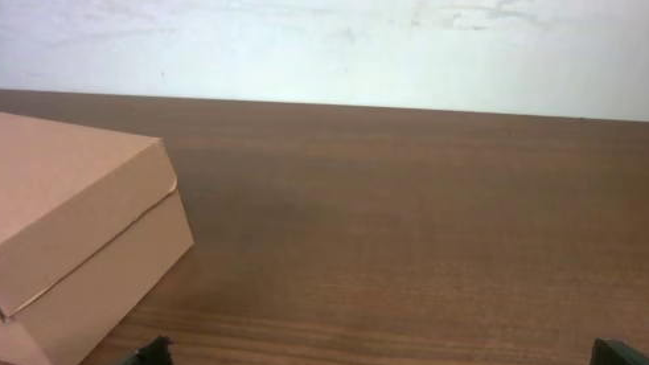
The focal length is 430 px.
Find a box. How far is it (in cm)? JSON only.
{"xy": [79, 237], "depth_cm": 25.2}
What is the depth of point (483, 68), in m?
0.58
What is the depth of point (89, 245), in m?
0.26
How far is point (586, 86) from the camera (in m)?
0.59
